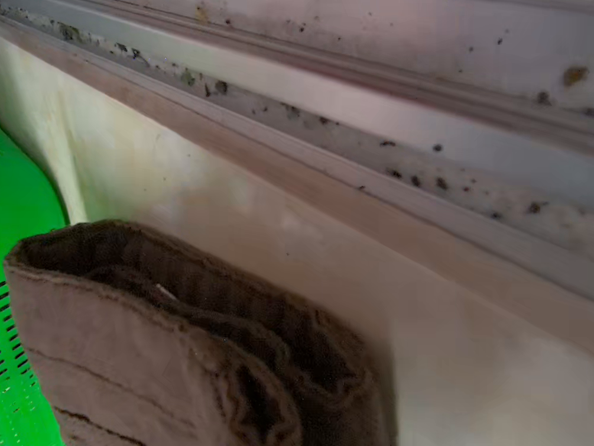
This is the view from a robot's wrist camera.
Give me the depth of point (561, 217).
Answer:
Roughly 8.2 centimeters.
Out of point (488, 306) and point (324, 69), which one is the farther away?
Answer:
My answer is point (324, 69).
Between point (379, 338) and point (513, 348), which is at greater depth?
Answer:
Probably point (379, 338).
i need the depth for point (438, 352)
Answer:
Somewhere near 8.6 centimeters.
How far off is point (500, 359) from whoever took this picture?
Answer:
Somewhere near 7.8 centimeters.
